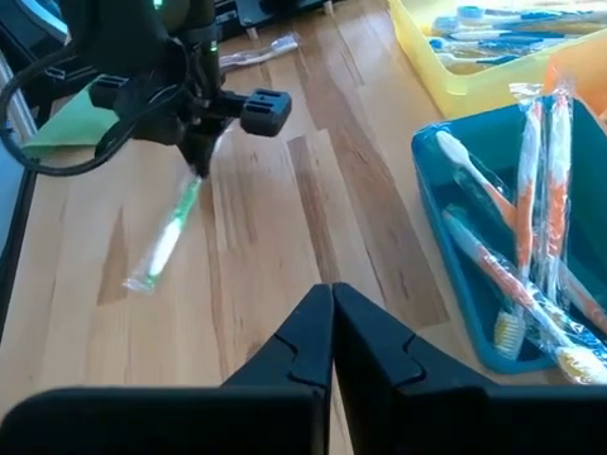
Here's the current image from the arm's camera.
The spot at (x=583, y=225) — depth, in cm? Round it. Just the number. 30
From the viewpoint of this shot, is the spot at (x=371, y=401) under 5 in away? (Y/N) Y
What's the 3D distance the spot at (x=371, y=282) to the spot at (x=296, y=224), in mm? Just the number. 90
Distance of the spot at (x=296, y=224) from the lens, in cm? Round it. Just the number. 38
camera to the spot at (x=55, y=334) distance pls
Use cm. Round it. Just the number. 38
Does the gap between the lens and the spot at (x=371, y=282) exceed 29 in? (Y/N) N
